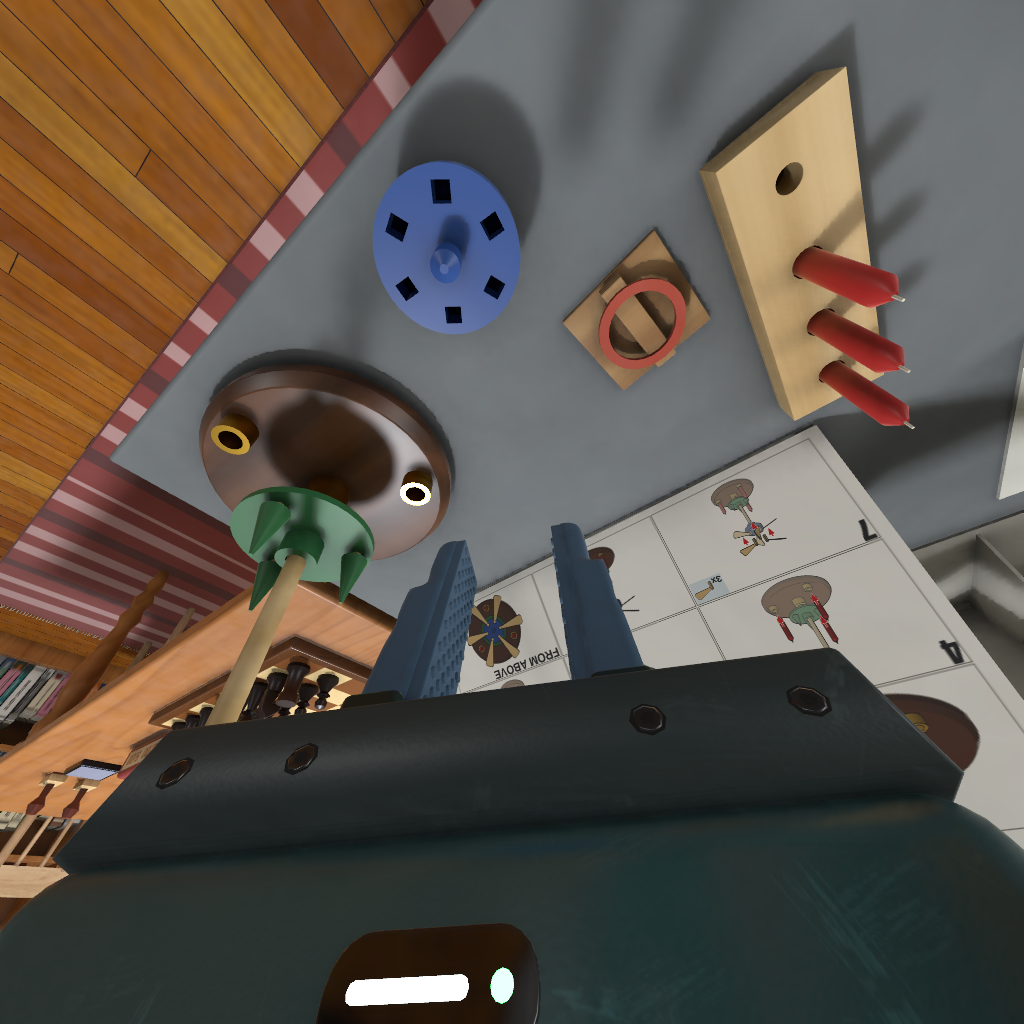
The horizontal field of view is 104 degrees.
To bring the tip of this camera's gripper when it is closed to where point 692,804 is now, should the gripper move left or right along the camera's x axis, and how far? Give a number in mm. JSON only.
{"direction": "right", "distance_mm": 20}

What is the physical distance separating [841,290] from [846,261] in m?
0.01

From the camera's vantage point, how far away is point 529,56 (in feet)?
0.58

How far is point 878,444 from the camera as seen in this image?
332mm

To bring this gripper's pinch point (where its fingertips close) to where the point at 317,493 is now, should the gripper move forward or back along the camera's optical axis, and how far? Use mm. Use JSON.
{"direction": "forward", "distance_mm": 98}

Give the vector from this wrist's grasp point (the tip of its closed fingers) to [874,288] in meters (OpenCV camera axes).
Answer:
(0.160, -0.115, 0.023)

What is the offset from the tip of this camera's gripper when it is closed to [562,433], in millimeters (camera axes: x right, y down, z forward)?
(40, -79, 162)

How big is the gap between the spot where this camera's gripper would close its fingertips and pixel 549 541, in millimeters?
252

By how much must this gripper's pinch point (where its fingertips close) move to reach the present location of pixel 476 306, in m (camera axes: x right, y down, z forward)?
(-0.019, -0.126, 0.059)

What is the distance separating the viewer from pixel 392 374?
0.28 meters

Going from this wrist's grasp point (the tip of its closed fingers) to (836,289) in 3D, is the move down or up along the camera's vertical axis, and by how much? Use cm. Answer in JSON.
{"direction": "up", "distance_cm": 12.6}

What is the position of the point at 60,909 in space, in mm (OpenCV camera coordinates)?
(-52, 45, 45)

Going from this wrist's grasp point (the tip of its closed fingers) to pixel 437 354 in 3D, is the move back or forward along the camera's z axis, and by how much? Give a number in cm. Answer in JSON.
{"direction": "forward", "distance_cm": 11.6}

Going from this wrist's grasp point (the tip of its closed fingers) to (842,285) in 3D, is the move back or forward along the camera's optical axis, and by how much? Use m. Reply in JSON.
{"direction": "forward", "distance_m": 0.037}

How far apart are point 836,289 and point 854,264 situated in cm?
1.1

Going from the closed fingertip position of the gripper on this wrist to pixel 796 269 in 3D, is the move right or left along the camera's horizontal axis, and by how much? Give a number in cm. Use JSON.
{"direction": "right", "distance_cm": 15.7}

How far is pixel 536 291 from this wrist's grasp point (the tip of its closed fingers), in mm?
178

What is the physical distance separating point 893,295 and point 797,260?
0.06 meters

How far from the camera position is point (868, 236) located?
23.0 cm

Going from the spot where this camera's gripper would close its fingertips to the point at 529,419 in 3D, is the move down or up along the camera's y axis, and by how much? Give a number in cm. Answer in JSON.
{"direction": "up", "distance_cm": 8.8}
